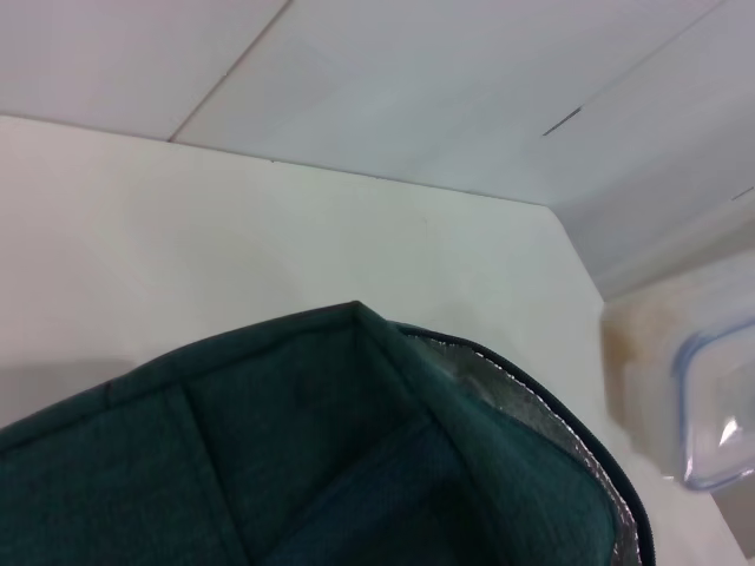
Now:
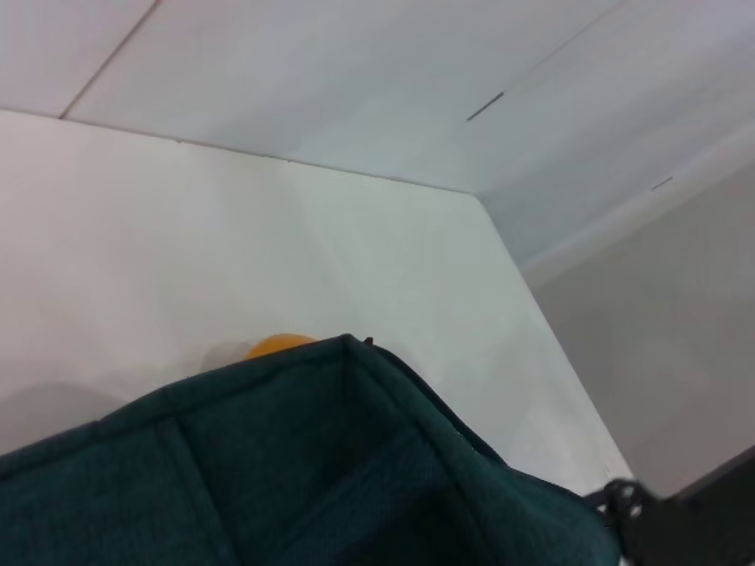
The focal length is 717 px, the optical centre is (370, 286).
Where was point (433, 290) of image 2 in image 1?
[507, 301]
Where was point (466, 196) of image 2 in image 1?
[540, 207]
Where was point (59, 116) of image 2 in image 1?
[168, 139]
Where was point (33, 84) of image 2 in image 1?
[147, 111]
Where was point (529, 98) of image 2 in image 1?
[606, 112]
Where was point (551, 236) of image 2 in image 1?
[626, 246]
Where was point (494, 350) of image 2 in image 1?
[568, 361]
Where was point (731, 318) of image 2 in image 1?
out of view
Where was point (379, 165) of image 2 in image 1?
[455, 179]
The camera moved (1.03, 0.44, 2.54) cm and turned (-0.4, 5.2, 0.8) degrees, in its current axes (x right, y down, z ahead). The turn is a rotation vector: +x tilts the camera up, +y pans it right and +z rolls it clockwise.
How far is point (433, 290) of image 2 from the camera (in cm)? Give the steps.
In image 1: (507, 301)
Lens distortion: small
With the camera's turn undone = (507, 301) rotated by (0.4, -5.2, -0.8) degrees = (441, 294)
Parallax in x = 441 - 433 = 8 px, too small to triangulate
Depth ≈ 72.4 cm
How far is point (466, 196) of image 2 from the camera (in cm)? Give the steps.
In image 1: (540, 207)
Lens distortion: small
With the camera's turn undone = (540, 207) rotated by (0.4, -5.2, -0.8) degrees = (472, 201)
Parallax in x = 472 - 466 = 6 px, too small to triangulate
Depth ≈ 91.5 cm
